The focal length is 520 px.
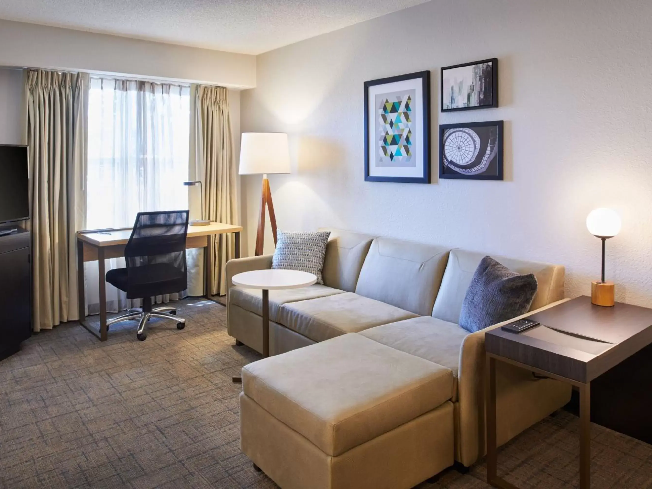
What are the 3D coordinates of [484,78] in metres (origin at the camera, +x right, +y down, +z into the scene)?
(0.97, -1.02, 3.22)

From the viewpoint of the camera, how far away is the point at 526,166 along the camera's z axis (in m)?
3.10

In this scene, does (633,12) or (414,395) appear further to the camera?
(633,12)

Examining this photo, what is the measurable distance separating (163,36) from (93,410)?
10.3 ft

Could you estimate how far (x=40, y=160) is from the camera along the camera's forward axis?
4.22m

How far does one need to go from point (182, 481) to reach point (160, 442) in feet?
1.24

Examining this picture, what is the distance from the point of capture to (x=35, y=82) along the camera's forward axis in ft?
13.7

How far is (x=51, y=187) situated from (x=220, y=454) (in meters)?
2.96

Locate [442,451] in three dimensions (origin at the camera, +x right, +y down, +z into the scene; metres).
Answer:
(0.51, 0.90, 2.28)

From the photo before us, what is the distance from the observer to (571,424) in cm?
280

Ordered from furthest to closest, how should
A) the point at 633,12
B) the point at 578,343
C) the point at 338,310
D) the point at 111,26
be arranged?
the point at 111,26, the point at 338,310, the point at 633,12, the point at 578,343

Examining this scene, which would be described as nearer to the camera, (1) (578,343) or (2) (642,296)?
(1) (578,343)

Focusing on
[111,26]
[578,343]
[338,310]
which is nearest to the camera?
[578,343]

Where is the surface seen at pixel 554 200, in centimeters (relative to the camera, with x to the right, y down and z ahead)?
(129, -25, 299)

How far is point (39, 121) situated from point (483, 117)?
3471mm

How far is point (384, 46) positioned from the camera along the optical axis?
3896mm

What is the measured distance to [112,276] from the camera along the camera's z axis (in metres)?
4.25

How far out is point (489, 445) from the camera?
227cm

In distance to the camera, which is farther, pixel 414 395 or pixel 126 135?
pixel 126 135

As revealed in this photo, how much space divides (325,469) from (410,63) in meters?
2.83

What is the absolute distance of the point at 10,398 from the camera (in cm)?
305

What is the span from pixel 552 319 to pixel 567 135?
1.10 meters

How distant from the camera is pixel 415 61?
3669 millimetres
